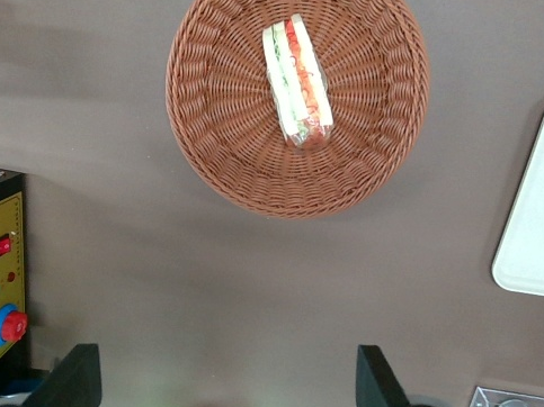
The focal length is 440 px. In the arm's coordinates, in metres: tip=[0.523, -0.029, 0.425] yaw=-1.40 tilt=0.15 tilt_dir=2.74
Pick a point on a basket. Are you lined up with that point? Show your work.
Basket: pixel (228, 151)
Spot straight below the gripper: (278, 160)
Offset right in the picture ~ -0.064 m
Offset up in the picture ~ 0.012 m
Picture right, in the arm's axes = (cos(yaw), sin(yaw)) = (cos(-1.40), sin(-1.40)) = (0.170, -0.985)
Picture up, in the arm's axes = (-sin(yaw), cos(yaw)) = (0.985, 0.170)
Move = offset right * picture right + offset up * picture up = -0.064 * (0.170, -0.985) + 0.012 * (0.985, 0.170) = (0.001, 0.065) m
Target = tip + move = (0.523, -0.029) + (0.001, 0.065) = (0.524, 0.036) m
Distance to move = sqrt(0.001**2 + 0.065**2) = 0.065 m
Lined up (within 0.02 m)? 0.065 >= 0.02, so no
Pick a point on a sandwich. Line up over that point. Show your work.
Sandwich: pixel (296, 82)
Spot straight below the gripper: (278, 160)
Offset right in the picture ~ 0.022 m
Offset up in the picture ~ 0.095 m
Picture right, in the arm's axes = (cos(yaw), sin(yaw)) = (cos(-1.40), sin(-1.40)) = (0.170, -0.985)
Picture up, in the arm's axes = (-sin(yaw), cos(yaw)) = (0.985, 0.170)
Move = offset right * picture right + offset up * picture up = 0.022 * (0.170, -0.985) + 0.095 * (0.985, 0.170) = (0.097, -0.006) m
Target = tip + move = (0.523, -0.029) + (0.097, -0.006) = (0.620, -0.035) m
Distance to move = sqrt(0.097**2 + (-0.006)**2) = 0.097 m
Already lined up (within 0.02 m)? 0.097 >= 0.02, so no
